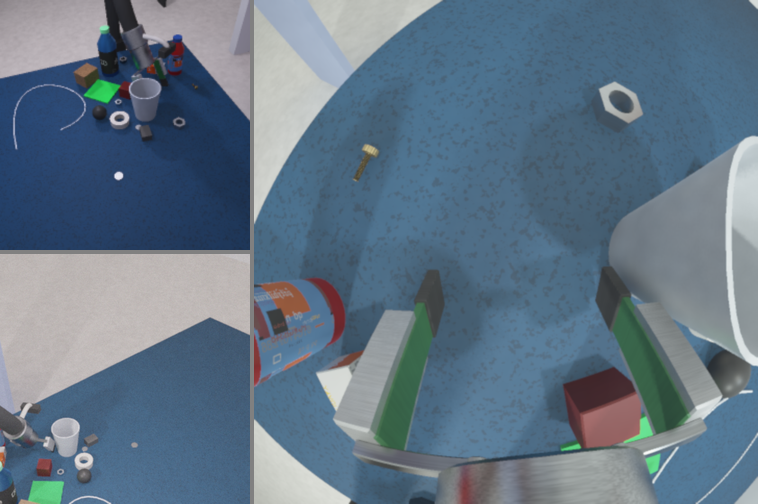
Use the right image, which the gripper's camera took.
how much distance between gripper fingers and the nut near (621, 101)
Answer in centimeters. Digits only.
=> 16
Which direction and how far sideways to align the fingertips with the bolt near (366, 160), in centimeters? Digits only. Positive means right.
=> -10
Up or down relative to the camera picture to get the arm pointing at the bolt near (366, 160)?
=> up
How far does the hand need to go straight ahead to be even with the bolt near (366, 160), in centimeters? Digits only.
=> 4
